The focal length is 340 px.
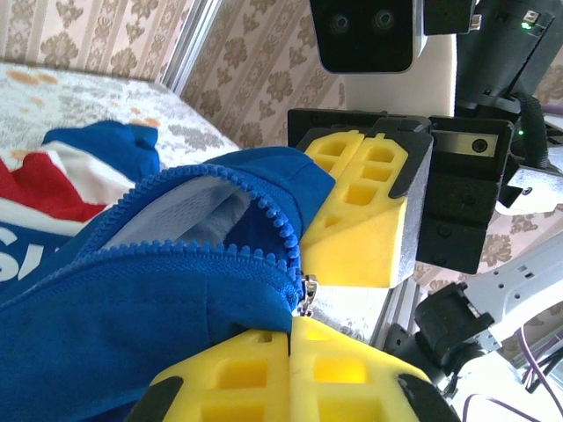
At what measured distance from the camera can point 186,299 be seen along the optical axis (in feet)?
0.266

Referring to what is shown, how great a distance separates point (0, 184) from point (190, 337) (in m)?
0.336

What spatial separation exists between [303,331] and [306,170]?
54 millimetres

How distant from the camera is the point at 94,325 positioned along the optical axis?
8.1 cm

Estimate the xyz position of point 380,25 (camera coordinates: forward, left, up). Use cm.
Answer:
(13.1, -3.7, 7.2)

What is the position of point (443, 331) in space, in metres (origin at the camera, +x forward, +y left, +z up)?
(0.392, -0.183, -0.137)

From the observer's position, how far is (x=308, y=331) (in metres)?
0.082

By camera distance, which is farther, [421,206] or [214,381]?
[421,206]

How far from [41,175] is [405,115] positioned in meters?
0.368

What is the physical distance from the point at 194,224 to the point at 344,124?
0.094 m

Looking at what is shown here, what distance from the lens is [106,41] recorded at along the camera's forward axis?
682 millimetres

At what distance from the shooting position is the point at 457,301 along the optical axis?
1.318ft

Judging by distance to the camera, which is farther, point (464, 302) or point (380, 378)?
point (464, 302)

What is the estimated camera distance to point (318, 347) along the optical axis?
0.242ft

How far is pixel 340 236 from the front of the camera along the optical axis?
0.347ft

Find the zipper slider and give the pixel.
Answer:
(307, 293)

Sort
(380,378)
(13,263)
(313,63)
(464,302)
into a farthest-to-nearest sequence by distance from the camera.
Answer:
(313,63) > (464,302) > (13,263) > (380,378)

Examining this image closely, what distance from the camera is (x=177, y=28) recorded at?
796 millimetres
